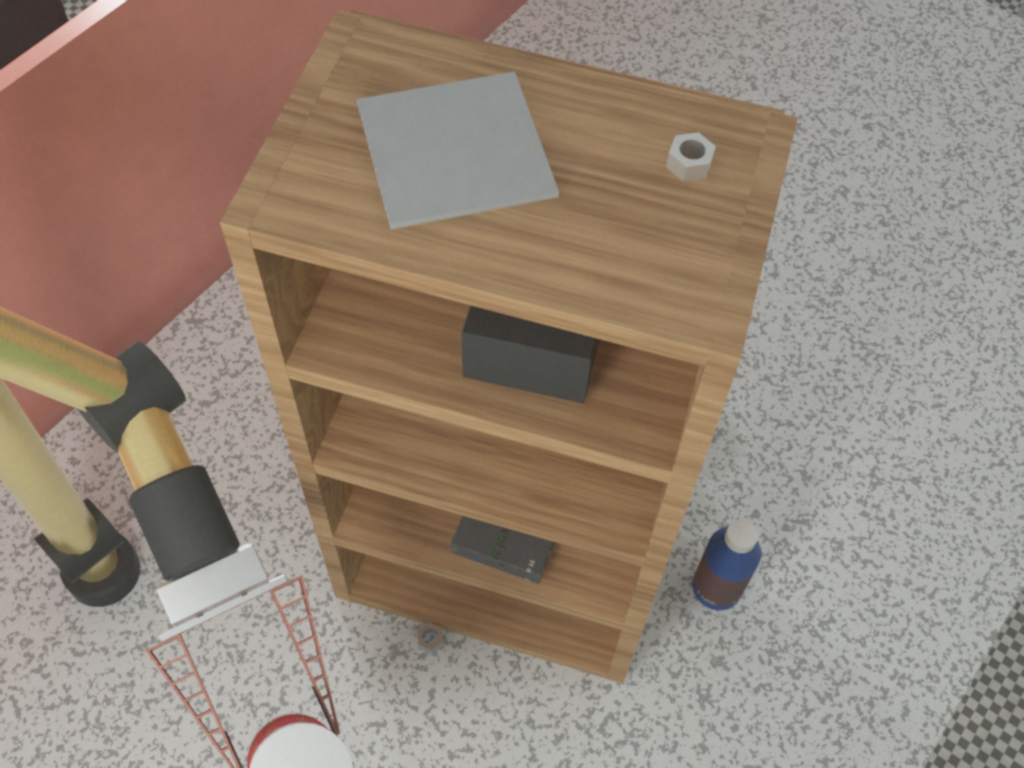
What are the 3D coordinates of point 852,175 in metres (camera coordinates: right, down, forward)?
(0.455, -0.278, 1.546)

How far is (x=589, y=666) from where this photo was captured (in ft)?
3.867

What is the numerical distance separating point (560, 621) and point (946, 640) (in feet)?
1.339

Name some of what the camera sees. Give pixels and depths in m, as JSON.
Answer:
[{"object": "tile", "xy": [455, 150], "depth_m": 0.715}, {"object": "bottle", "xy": [727, 565], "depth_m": 1.141}]

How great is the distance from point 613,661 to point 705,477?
0.881 feet

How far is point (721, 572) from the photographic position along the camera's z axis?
1.149 meters

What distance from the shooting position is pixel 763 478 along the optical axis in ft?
4.304

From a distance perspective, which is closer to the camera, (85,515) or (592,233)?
(592,233)

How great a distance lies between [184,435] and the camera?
132.4 centimetres

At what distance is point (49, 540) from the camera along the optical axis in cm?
110.9

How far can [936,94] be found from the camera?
162.6 cm

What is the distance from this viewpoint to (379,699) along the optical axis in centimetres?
117.4

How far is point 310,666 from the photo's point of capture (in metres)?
1.190

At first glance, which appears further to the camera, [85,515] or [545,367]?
[85,515]

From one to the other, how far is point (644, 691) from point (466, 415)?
511 mm

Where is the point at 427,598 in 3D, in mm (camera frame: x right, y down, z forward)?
(-88, 224, 1212)

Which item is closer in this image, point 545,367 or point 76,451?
point 545,367

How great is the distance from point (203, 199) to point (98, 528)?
423 millimetres
